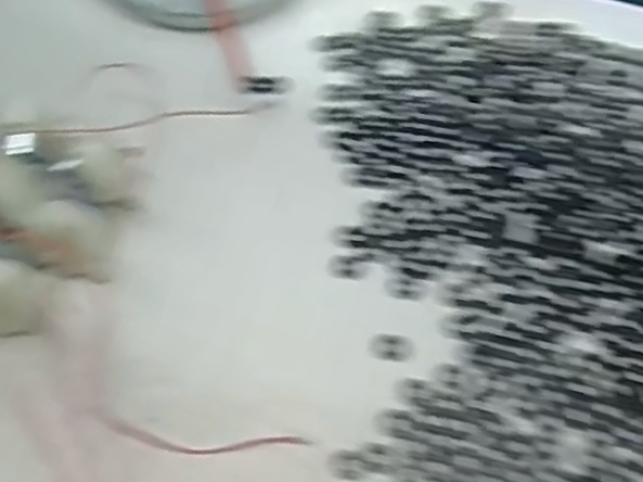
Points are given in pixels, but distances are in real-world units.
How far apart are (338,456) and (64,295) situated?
5.10 inches

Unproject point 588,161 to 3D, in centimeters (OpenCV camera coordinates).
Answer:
(12.0, -3.7, 32.9)

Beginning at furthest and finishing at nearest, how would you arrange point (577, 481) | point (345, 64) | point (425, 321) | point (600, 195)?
point (345, 64) → point (600, 195) → point (425, 321) → point (577, 481)

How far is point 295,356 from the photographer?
0.905 ft

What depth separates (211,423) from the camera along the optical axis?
0.847 feet

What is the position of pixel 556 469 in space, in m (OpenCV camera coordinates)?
(0.084, 0.083, 0.261)

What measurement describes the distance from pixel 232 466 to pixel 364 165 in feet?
0.487

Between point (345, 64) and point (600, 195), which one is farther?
point (345, 64)

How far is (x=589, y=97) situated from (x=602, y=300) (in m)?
0.108

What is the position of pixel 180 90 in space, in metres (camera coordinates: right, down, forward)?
(-0.069, -0.073, 0.327)

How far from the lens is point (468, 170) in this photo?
0.324 m

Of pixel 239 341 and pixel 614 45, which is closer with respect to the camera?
pixel 239 341

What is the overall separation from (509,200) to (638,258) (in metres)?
0.057

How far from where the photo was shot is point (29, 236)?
0.274 m

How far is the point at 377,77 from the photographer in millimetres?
350

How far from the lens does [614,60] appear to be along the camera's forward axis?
14.09 inches

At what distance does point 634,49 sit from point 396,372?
0.210 meters

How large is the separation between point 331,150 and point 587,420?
0.155 metres

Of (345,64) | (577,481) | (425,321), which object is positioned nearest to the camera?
(577,481)

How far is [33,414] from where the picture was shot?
0.252 m

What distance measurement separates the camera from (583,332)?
0.287 meters

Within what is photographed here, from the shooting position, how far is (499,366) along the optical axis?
0.916 feet

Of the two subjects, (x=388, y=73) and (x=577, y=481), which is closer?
(x=577, y=481)
